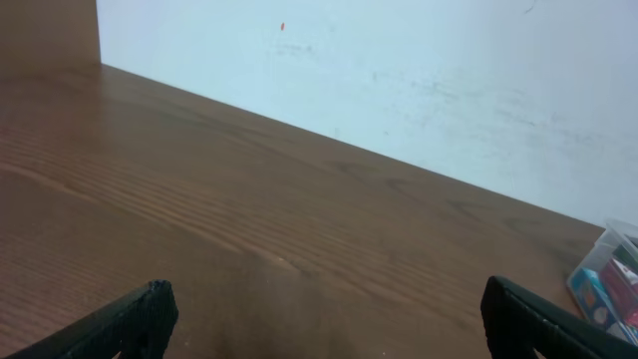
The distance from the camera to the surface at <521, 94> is five hundred eighteen millimetres.
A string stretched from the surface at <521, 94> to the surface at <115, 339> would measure six hundred five millimetres.
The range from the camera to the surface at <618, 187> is five hundred fifty-three millimetres.
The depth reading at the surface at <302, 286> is three hundred fourteen millimetres.
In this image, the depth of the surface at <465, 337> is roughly three hundred ten millimetres.
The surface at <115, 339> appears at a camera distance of seventy millimetres.
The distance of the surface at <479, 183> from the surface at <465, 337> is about three hundred sixty-six millimetres.
